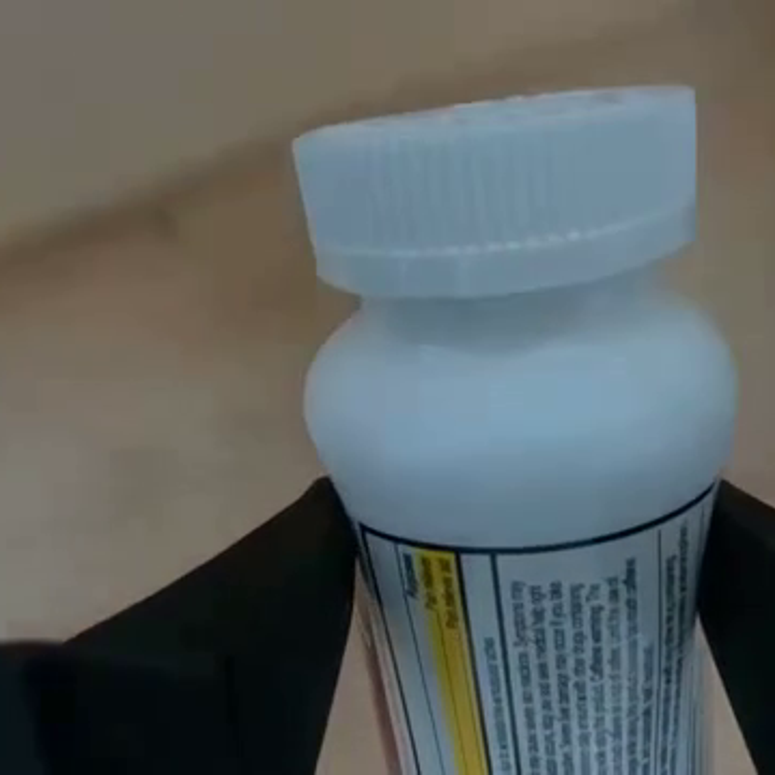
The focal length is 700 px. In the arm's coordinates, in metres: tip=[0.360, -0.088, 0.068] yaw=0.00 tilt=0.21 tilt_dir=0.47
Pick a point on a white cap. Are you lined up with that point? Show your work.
White cap: at (513, 194)
Where the gripper would land: (523, 515)
Gap right in the image ≈ -0.010 m
Gap up in the image ≈ 0.047 m
Image right, in the arm's axes = (cos(yaw), sin(yaw)) = (cos(0.00), sin(0.00)) = (1.000, 0.000)
Image up, in the arm's axes = (-sin(yaw), cos(yaw)) = (0.000, 1.000)
Move = gap right · image right + gap up · image up = -0.010 · (1.000, 0.000) + 0.047 · (0.000, 1.000) = (-0.010, 0.047) m
Goal = tip + move = (0.360, -0.088) + (-0.010, 0.047) = (0.350, -0.041) m
Distance to move = √((-0.010)² + 0.047²) = 0.048 m
Lined up (within 0.02 m)? 0.048 ≥ 0.02, so no
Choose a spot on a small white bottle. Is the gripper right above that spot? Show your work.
Small white bottle: at (524, 379)
Where the gripper would land: (523, 515)
Gap right in the image ≈ -0.008 m
Gap up in the image ≈ 0.028 m
Image right, in the arm's axes = (cos(yaw), sin(yaw)) = (cos(0.00), sin(0.00)) = (1.000, 0.000)
Image up, in the arm's axes = (-sin(yaw), cos(yaw)) = (0.000, 1.000)
Move = gap right · image right + gap up · image up = -0.008 · (1.000, 0.000) + 0.028 · (0.000, 1.000) = (-0.008, 0.028) m
Goal = tip + move = (0.360, -0.088) + (-0.008, 0.028) = (0.352, -0.060) m
Distance to move = √((-0.008)² + 0.028²) = 0.029 m
Lined up (within 0.02 m)? 0.029 ≥ 0.02, so no
